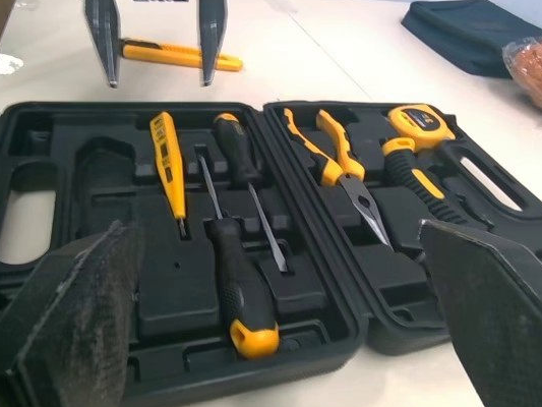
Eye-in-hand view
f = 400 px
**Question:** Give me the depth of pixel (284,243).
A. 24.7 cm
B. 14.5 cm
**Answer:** A.

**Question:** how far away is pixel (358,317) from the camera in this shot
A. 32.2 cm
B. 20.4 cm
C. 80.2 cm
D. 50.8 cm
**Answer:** B.

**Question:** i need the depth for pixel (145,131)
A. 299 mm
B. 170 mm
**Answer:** A.

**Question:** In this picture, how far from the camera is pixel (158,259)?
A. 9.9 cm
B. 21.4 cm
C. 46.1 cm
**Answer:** B.

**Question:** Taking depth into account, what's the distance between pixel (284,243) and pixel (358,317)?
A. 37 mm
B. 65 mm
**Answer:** B.

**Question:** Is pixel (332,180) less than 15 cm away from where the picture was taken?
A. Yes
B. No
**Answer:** B.

